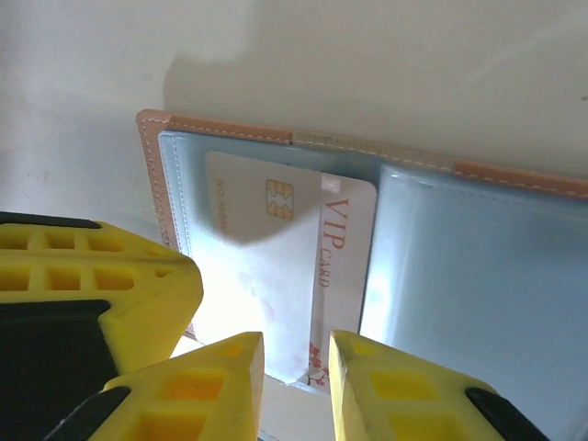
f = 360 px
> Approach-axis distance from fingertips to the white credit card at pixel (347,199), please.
1.8 cm
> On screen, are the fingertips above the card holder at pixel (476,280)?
No
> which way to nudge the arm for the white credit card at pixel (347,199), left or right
Right
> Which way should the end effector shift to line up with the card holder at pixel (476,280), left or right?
Right
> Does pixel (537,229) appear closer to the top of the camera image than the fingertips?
Yes
